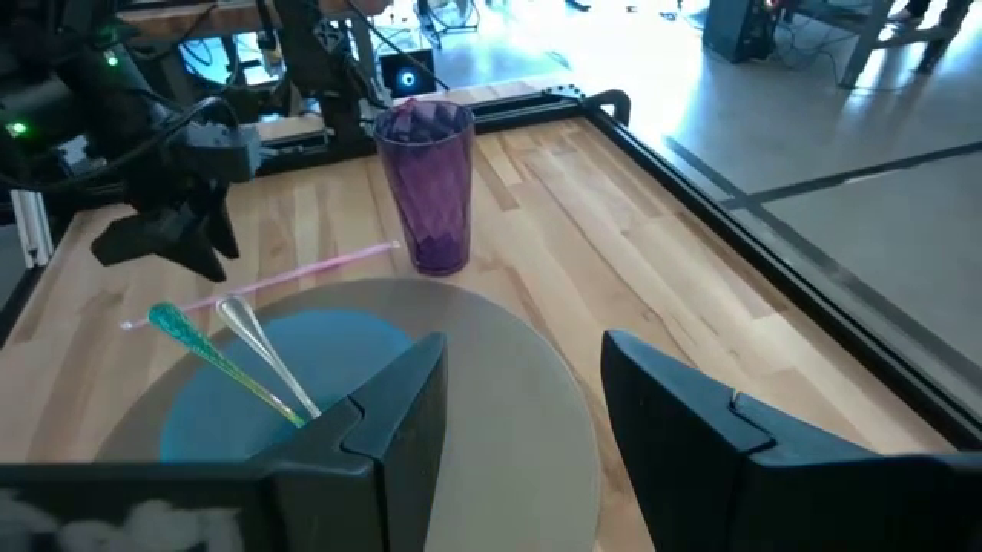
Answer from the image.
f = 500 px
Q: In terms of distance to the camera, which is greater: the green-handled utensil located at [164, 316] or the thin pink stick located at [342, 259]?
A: thin pink stick
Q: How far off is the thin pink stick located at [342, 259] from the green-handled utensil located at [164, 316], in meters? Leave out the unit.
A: 0.212
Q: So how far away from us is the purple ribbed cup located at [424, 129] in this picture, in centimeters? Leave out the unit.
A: 47.3
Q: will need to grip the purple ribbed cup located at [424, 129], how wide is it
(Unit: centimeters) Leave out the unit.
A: 7.2
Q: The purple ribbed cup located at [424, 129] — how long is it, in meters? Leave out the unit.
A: 0.168
